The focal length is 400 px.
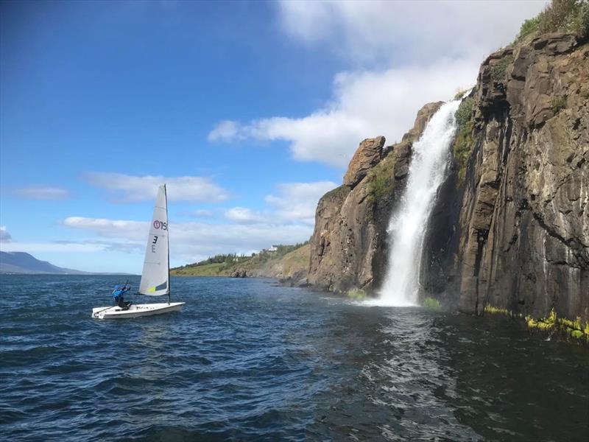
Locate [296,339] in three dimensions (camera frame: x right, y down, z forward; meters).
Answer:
(0.12, 7.82, 26.31)

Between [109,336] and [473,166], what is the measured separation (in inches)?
1335

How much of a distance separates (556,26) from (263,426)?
34307mm

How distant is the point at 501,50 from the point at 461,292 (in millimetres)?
21951

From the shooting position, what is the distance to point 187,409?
1405cm

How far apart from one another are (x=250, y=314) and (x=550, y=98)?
102 ft

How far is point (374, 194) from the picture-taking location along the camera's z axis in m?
65.4

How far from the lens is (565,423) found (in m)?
12.1

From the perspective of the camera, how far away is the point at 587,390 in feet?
49.0

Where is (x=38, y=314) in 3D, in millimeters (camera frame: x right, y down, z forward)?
(-23895, 8767, 37125)

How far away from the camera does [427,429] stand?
1220cm

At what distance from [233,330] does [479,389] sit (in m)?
19.2

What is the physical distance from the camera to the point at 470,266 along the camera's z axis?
34.4m

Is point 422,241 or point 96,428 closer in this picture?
point 96,428

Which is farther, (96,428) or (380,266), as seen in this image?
(380,266)

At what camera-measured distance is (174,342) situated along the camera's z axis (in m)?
25.2

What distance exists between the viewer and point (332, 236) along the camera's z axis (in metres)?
78.6

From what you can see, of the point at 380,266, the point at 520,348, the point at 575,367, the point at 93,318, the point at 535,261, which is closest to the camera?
the point at 575,367

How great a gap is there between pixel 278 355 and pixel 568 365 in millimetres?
13871

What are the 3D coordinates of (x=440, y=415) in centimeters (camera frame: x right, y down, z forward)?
(484, 643, 1317)

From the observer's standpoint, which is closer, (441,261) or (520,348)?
(520,348)

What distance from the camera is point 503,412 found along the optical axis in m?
13.1

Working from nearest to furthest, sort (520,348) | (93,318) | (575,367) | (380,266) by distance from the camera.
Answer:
(575,367) < (520,348) < (93,318) < (380,266)
